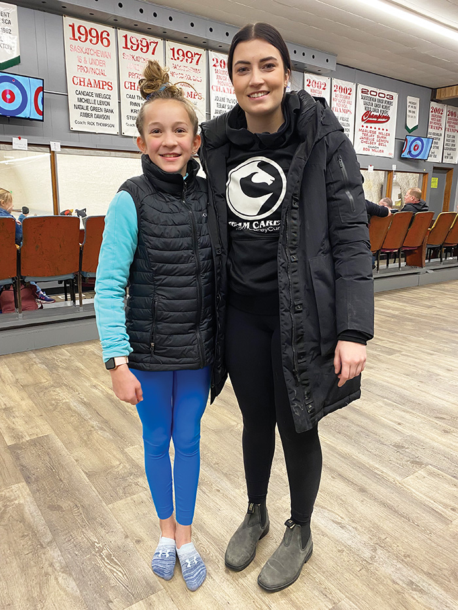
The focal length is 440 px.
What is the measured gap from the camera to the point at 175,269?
1128 mm

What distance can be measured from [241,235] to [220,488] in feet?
3.57

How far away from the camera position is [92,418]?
228 cm

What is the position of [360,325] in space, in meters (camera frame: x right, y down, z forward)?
(0.31, 0.05, 1.03)

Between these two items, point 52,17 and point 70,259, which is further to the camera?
point 52,17

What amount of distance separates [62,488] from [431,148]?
10.5 metres

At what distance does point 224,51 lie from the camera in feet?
20.8

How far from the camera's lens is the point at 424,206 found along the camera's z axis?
675 cm

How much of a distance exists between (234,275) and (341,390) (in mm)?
410

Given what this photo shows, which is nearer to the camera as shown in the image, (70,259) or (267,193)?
(267,193)

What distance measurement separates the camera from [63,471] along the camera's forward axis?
1.84m

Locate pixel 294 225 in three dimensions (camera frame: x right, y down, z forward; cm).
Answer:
(16, -19, 104)

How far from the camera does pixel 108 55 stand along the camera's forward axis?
5402 millimetres

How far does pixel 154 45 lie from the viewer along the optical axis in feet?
18.8

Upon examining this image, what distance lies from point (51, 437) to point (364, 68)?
336 inches

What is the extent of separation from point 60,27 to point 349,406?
5366 millimetres

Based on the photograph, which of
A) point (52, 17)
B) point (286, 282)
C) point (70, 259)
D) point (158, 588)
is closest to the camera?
point (286, 282)

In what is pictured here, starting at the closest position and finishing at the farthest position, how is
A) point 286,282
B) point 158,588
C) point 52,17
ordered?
point 286,282 → point 158,588 → point 52,17

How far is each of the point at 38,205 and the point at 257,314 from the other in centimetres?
503

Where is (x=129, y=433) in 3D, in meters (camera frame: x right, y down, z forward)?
(-0.48, 0.62, 2.13)

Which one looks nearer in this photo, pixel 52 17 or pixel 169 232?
pixel 169 232

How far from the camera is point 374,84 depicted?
8.46 metres

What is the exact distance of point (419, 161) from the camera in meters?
9.67
